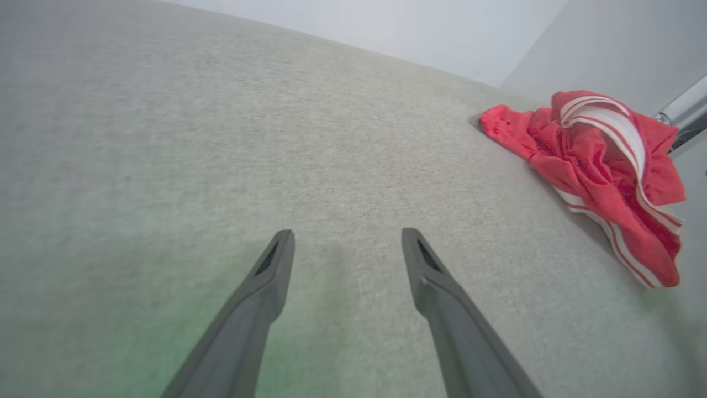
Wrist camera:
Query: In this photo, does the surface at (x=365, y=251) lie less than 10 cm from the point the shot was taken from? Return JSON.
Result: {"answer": false}
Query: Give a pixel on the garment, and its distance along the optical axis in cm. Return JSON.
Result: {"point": [597, 171], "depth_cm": 24.2}
